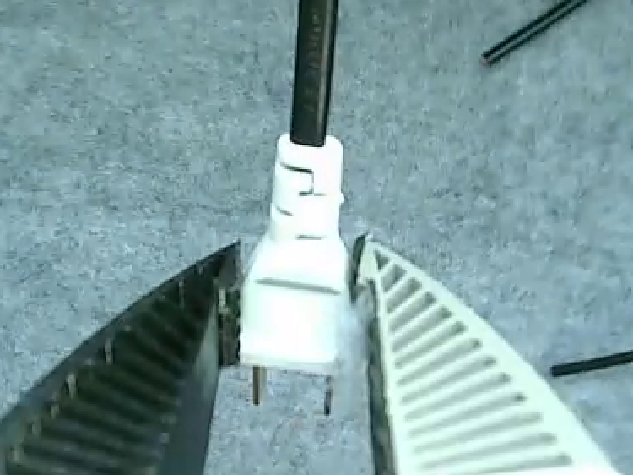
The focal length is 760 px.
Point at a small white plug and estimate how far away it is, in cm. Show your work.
Pixel: (294, 293)
Opposite edges: (293, 368), (301, 145)
Size in pixels = √((301 − 293)² + (368 − 145)²) = 223 px
Physical size ≈ 3.3 cm
Distance = focal length × physical size / size in pixels = 760 × 3.3 / 223 = 11.2 cm
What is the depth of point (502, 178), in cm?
22.5
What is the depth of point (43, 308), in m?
0.247
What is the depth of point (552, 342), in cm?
23.1
